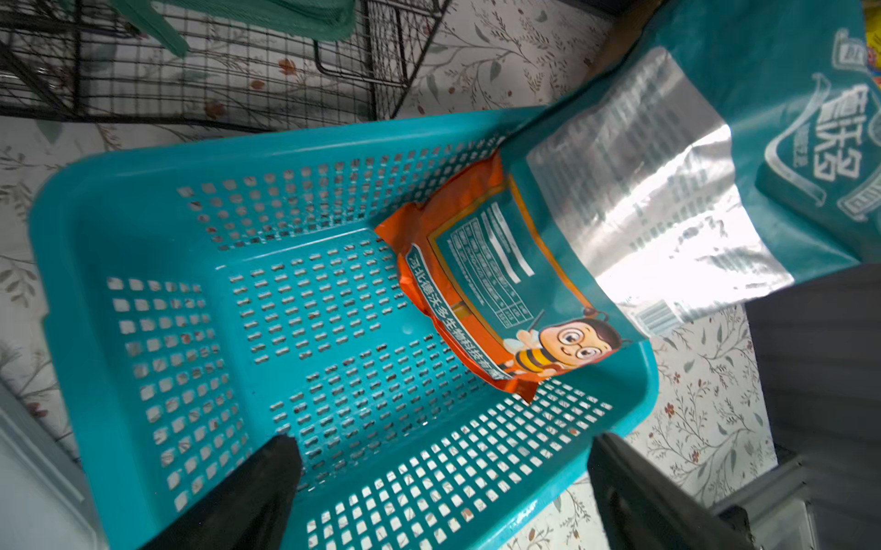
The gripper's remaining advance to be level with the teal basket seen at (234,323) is 13.5 cm.
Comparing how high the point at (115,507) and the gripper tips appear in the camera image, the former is lower.
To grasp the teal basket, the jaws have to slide left.
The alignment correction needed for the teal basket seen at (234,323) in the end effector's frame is 16.0 cm left and 5.3 cm down.
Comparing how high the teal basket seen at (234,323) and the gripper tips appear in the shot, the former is higher.
